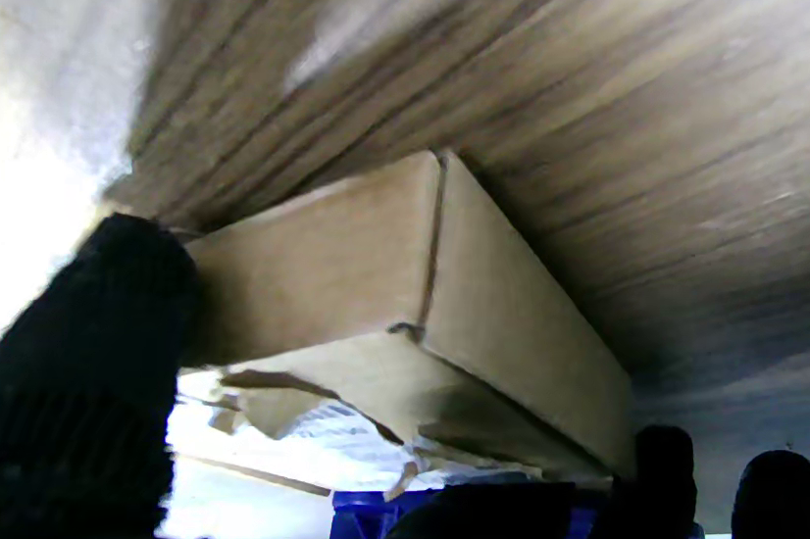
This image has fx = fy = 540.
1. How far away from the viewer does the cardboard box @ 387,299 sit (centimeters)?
The cardboard box @ 387,299 sits about 6.7 cm away.
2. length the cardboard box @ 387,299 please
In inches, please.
About 3.2 in.
